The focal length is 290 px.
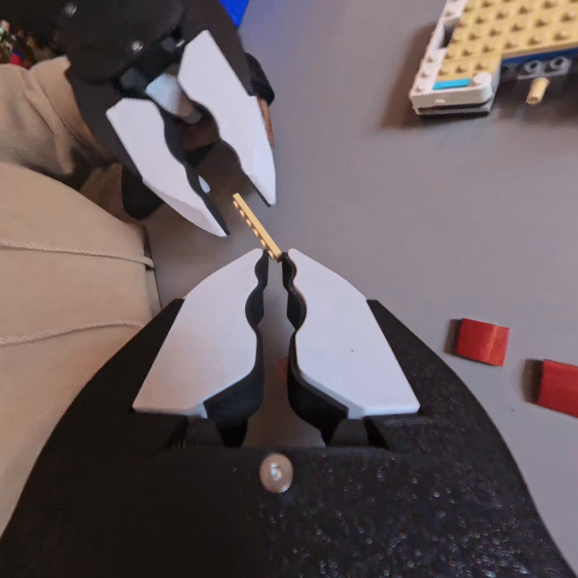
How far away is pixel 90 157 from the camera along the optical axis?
0.333 metres

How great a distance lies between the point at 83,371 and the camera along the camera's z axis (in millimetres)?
205

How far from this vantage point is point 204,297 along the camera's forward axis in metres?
0.096

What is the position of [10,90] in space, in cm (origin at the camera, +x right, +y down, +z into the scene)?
(-28.4, -20.3, 26.6)

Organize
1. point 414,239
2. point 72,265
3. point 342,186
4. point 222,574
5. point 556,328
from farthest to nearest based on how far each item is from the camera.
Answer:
point 72,265 > point 342,186 > point 414,239 > point 556,328 > point 222,574

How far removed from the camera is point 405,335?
85 mm

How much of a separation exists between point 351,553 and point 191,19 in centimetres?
20.9

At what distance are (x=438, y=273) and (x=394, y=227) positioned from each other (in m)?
0.034

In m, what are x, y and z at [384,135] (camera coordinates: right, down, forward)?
(0.057, -0.094, 0.171)

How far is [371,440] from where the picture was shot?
0.064 meters

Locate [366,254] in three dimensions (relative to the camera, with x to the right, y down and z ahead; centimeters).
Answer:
(4.4, -2.1, 16.6)

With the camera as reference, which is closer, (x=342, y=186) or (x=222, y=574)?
(x=222, y=574)

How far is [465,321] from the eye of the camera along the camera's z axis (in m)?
0.131

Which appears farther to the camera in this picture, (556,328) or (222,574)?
(556,328)

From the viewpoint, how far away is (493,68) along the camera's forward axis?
124mm

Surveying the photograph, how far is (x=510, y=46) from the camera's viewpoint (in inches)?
4.76

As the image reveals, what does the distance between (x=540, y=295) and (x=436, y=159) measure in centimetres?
8.1

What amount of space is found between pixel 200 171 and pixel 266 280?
216 mm

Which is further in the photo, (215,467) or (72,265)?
(72,265)

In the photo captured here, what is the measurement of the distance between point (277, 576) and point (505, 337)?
0.401ft

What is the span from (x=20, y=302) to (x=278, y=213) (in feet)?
0.642

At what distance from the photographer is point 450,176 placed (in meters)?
0.146

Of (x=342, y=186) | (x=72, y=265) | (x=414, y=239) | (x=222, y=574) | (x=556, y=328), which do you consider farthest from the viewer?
(x=72, y=265)
